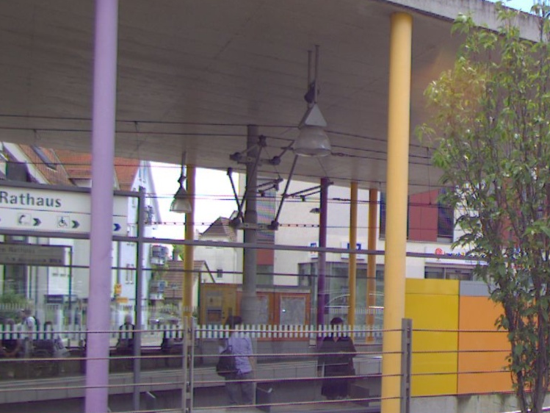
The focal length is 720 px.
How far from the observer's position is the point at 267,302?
21.3m

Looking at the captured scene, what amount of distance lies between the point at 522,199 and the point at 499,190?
0.70 meters

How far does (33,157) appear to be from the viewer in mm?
43370

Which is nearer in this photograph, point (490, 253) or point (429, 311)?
point (490, 253)

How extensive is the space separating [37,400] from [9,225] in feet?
34.5

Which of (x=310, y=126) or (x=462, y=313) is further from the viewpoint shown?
(x=310, y=126)

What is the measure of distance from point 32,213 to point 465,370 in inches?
226

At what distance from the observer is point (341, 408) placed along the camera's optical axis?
9164 mm

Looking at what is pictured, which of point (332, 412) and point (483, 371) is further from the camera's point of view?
point (483, 371)

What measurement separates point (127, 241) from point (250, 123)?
23.6 ft

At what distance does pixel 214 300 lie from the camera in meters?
20.8

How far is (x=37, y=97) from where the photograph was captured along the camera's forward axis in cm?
1609

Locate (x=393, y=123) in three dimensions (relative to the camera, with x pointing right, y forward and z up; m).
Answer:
(1.50, 9.18, 1.02)

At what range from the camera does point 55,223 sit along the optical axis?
8428 mm

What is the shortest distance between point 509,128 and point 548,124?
62 centimetres

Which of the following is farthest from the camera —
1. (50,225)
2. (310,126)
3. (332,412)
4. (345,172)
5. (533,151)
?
(345,172)

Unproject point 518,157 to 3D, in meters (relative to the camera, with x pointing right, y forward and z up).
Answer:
(1.99, 5.78, 0.41)

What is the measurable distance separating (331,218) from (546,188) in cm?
2176

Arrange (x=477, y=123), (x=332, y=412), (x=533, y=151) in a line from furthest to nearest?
(x=332, y=412), (x=477, y=123), (x=533, y=151)

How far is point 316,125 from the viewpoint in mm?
10754

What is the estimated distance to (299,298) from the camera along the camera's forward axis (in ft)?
70.9

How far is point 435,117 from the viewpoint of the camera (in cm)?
674

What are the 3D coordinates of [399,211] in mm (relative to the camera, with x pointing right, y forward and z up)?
(1591, 9128, -46)
